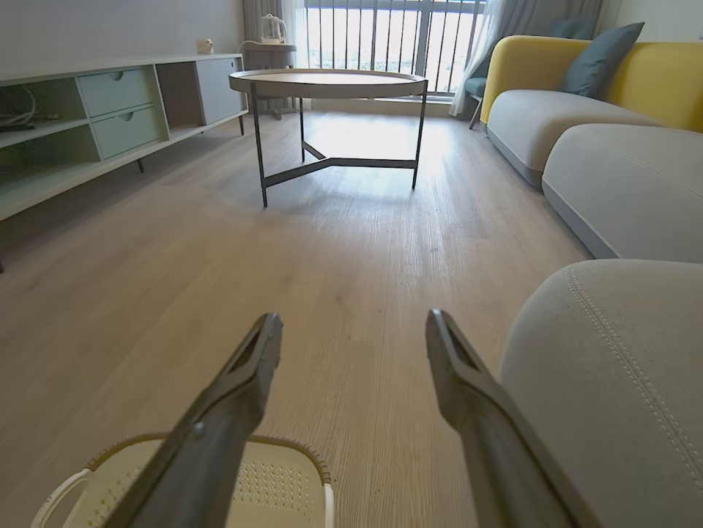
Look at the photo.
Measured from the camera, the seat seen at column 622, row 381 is 31.5 centimeters away.
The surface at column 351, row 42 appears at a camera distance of 326.3 centimeters.
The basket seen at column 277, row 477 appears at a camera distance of 42.4 centimeters.
